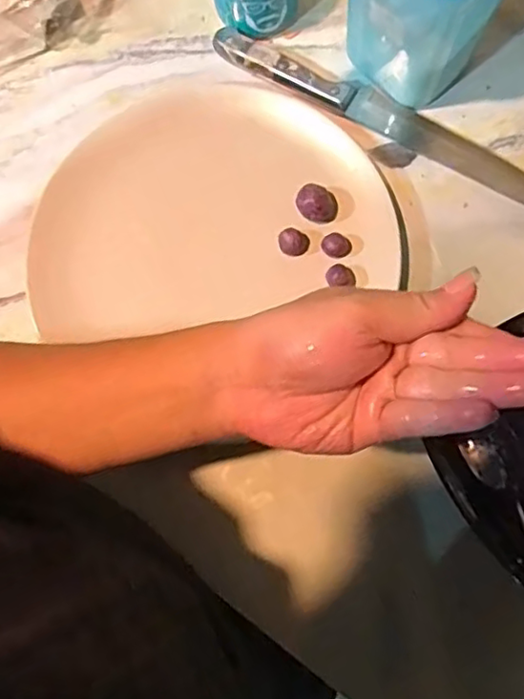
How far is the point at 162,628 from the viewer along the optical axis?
0.331 m

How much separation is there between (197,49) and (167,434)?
0.322 m

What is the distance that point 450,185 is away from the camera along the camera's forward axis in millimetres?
454

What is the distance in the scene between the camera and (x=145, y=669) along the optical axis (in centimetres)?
30.0

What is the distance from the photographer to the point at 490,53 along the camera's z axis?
46.2 cm

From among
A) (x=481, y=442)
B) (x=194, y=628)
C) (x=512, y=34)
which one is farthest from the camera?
(x=512, y=34)

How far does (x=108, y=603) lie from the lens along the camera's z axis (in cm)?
30.2

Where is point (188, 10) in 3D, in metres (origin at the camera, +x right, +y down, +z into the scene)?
(-0.058, -0.268, 0.482)

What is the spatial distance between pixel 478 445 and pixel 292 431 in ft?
0.601

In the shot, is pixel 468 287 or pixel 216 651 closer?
pixel 468 287

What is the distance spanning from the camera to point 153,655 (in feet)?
1.020

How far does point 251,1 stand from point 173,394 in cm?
29.5

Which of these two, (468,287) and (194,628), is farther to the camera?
(194,628)

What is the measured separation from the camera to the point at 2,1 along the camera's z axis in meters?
0.452

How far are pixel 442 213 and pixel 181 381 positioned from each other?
252 mm

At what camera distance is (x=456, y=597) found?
1.436 ft

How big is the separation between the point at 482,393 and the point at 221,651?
0.231 metres

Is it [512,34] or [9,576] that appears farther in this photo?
[512,34]

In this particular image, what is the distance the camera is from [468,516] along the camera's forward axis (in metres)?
0.384

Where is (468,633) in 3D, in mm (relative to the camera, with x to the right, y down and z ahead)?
(136, 184, 427)

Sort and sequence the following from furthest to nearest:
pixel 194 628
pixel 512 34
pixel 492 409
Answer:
pixel 512 34 → pixel 194 628 → pixel 492 409

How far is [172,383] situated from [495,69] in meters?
0.358

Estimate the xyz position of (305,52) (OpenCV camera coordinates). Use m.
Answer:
(0.034, -0.234, 0.478)
